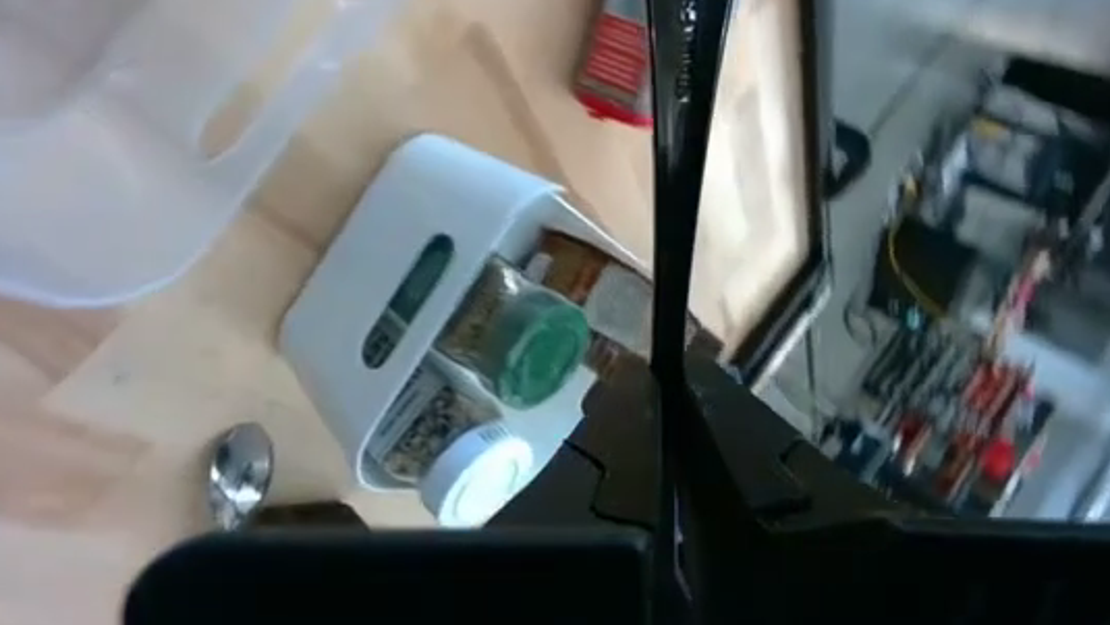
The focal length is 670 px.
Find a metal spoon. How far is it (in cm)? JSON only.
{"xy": [243, 447], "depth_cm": 30.1}
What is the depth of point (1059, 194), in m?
3.929
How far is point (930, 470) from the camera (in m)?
4.405
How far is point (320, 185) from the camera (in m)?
0.271
